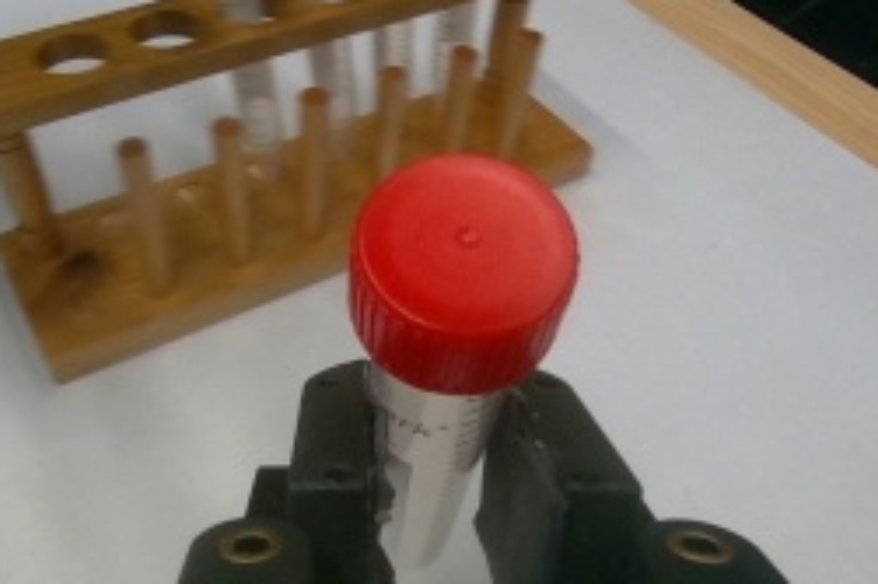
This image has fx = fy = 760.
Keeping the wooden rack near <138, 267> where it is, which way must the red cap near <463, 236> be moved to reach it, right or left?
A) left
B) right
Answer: A) left
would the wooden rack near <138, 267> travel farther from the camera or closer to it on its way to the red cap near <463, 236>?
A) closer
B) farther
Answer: A) closer
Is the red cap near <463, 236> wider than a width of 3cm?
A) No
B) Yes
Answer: A) No
